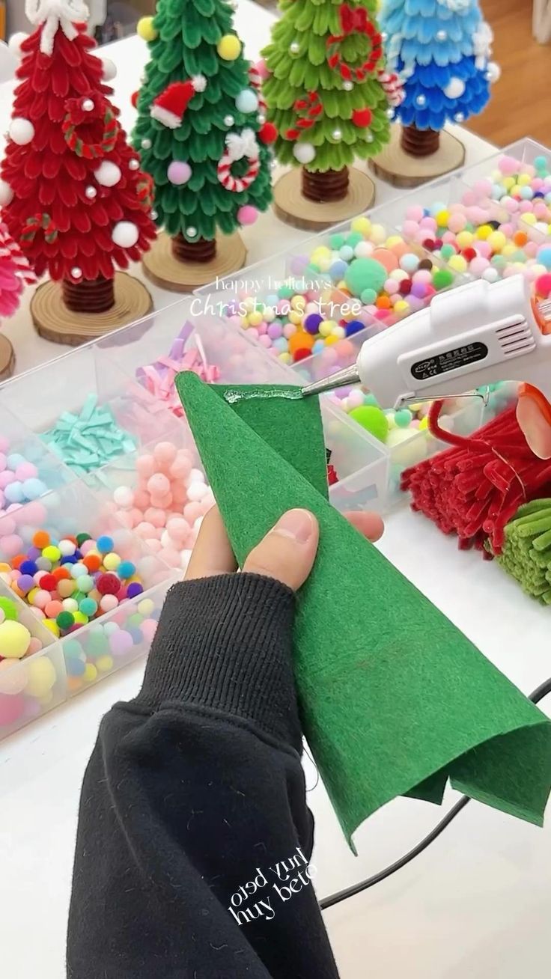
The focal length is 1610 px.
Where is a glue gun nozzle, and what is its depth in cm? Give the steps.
Position in the image: (333, 382)
Endpoints: (302, 393), (357, 372)
Size in the image = sqrt((357 - 302)^2 + (393 - 372)^2) = 59 px
True size: about 3.2 cm
Distance = focal length * true size / size in the image = 1610 * 3.2 / 59 = 87.3 cm
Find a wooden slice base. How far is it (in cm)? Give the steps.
Position in the image: (87, 322)
Endpoints: (32, 321), (152, 301)
Size in the image = sqrt((152 - 32)^2 + (321 - 301)^2) = 122 px
True size: about 9.5 cm
Distance = focal length * true size / size in the image = 1610 * 9.5 / 122 = 125.4 cm
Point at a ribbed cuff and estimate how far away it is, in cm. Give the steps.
Position in the image: (228, 652)
Endpoints: (169, 593), (300, 733)
Size in the image = sqrt((300 - 169)^2 + (733 - 593)^2) = 192 px
True size: about 8.9 cm
Distance = focal length * true size / size in the image = 1610 * 8.9 / 192 = 74.6 cm
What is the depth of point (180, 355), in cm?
121.9
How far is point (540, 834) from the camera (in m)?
0.959
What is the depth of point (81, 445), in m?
1.154
